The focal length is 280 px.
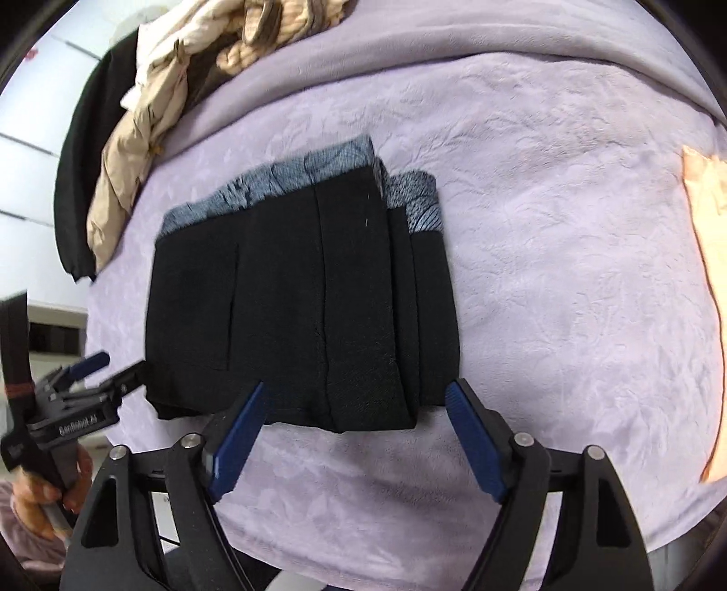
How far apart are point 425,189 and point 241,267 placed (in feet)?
0.49

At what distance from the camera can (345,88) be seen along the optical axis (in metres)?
0.24

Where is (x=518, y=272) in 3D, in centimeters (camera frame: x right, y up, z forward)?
(11.2, 2.6, 17.0)

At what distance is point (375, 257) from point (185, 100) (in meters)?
0.50

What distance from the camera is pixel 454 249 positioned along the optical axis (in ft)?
0.63

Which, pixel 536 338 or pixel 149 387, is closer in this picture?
pixel 536 338

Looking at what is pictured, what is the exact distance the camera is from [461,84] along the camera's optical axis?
185 millimetres

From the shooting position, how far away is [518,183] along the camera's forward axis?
0.18m

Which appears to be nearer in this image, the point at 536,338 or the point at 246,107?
the point at 536,338

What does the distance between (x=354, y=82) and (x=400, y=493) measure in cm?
39.5

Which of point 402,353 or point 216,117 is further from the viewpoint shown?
point 216,117

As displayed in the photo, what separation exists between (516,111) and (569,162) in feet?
0.21

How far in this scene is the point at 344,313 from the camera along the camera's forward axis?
0.521ft

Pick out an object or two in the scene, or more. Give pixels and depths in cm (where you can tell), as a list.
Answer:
- pants [299, 313]: 17.0 cm
- peach cloth [709, 254]

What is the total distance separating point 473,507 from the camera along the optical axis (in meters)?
0.15

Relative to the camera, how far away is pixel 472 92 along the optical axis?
0.601 ft

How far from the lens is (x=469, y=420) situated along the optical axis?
0.288 feet

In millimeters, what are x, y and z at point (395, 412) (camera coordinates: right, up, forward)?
(20, -53, 139)
